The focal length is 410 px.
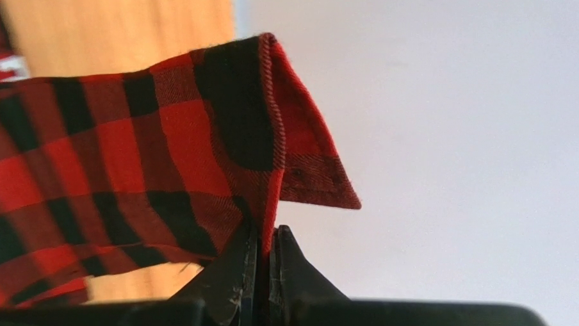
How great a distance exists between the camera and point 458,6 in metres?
0.410

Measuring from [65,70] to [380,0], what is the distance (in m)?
0.321

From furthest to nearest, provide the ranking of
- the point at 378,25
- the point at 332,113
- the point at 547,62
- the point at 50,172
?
the point at 332,113 > the point at 378,25 > the point at 547,62 > the point at 50,172

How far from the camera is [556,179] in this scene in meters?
0.426

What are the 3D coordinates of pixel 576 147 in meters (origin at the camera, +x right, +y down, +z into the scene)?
(0.275, -0.014, 0.410)

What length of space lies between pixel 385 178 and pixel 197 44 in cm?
27.7

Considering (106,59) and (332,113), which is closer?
(106,59)

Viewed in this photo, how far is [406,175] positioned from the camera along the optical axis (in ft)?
1.609

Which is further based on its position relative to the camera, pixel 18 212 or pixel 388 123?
pixel 388 123

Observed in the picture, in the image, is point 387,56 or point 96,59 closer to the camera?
point 96,59

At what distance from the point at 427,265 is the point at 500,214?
111mm

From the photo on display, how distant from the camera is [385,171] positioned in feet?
1.644

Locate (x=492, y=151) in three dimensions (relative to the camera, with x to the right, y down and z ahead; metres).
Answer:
(0.211, -0.011, 0.441)

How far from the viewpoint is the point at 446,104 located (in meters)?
0.442

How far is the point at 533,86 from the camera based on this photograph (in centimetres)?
40.7

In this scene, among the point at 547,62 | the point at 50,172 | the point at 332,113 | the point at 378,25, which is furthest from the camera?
the point at 332,113

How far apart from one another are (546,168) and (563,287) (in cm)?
14.1

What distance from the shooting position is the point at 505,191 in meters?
0.449

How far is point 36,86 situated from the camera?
29.7 cm

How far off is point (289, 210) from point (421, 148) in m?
0.223

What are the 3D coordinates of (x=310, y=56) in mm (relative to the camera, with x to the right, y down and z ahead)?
(25, -127, 502)

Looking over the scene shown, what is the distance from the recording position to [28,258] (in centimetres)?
35.0

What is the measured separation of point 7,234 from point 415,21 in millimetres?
432
